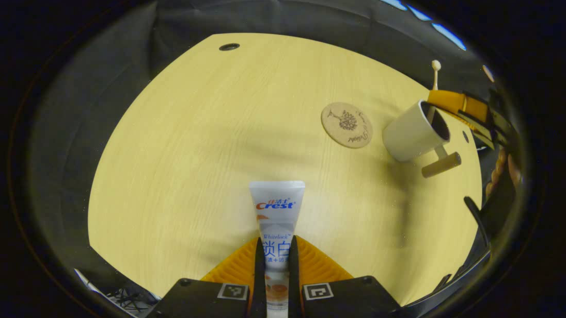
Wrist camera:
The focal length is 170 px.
ok so point (372, 106) and point (192, 193), which one is further away from the camera in this shot
Answer: point (372, 106)
So how far away from us is point (226, 76) in this picture? Round it.
Answer: 27 cm
What is the distance between the camera and point (191, 165)? Round it.
Answer: 21 cm
So how far away from us is point (346, 247) in this picture? Round it.
Answer: 19 cm
Based on this photo, what's the distance between point (191, 165) and point (156, 233)? Round it.
Answer: 13 cm
From point (192, 193), how far is point (142, 211)? Round it.
Answer: 10 cm
Along the viewing direction, how far away is point (156, 233)? Round it.
Answer: 16 cm
